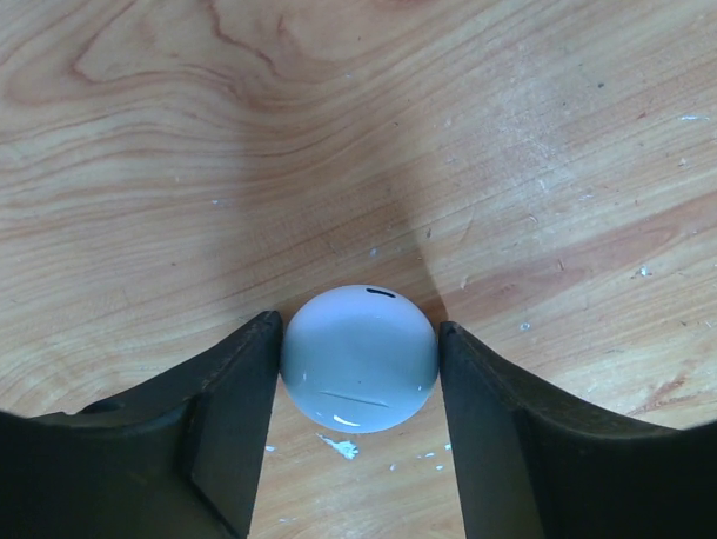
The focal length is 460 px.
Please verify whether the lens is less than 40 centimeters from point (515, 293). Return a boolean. true
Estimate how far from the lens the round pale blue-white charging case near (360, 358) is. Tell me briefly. Around 13.2 centimeters.
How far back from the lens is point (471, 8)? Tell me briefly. Roughly 11.4 centimeters.
